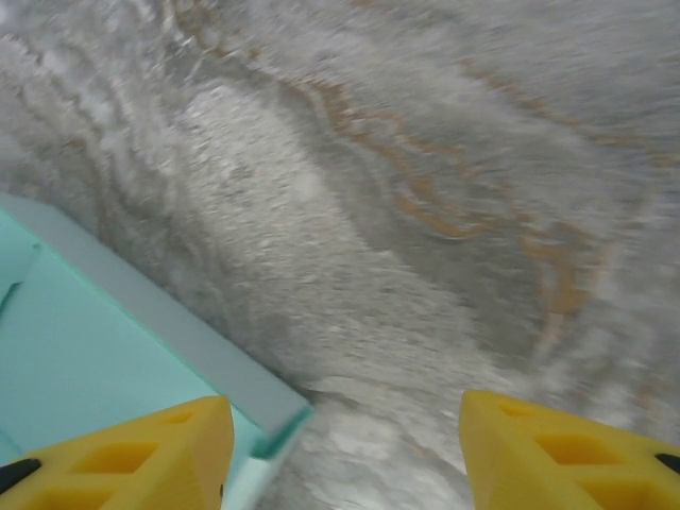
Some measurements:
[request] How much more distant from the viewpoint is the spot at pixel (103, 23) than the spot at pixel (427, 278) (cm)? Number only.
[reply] 4.4
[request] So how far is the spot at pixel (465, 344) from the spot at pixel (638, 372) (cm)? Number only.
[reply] 5.1
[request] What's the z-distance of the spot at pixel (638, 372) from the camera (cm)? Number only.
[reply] 12.6
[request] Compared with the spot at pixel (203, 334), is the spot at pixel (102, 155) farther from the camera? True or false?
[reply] true
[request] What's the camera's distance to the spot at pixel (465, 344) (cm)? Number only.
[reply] 14.0
